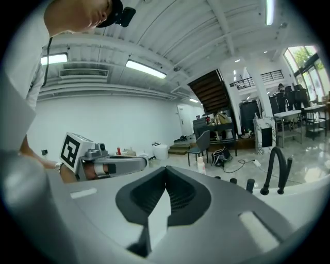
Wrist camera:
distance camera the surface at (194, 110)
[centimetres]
591.5cm
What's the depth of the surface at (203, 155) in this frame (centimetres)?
215.6cm
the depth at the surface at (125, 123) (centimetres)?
246.3cm
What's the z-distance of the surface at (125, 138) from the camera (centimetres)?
240.1cm
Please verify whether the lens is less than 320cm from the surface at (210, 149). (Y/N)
Y
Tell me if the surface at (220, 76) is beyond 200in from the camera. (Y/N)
N
